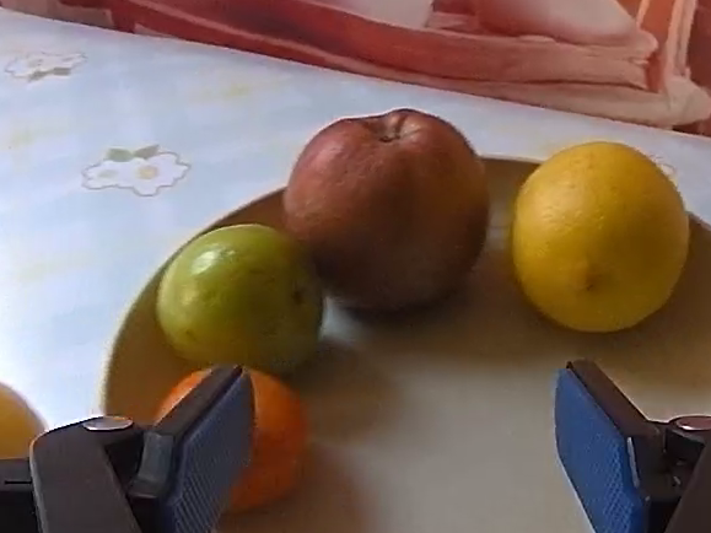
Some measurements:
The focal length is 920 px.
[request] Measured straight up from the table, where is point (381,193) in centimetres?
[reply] Its height is 5.2 cm.
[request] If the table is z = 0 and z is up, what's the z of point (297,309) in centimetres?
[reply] Its height is 3.2 cm.
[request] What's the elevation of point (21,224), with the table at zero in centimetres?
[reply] It's 0.0 cm up.
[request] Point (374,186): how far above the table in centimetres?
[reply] It's 5.4 cm up.
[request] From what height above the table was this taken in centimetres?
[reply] The camera is at 20.1 cm.
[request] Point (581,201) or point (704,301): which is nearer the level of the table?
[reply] It's point (704,301).
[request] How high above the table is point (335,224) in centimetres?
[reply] It's 4.4 cm up.
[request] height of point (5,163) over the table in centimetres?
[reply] It's 0.0 cm up.
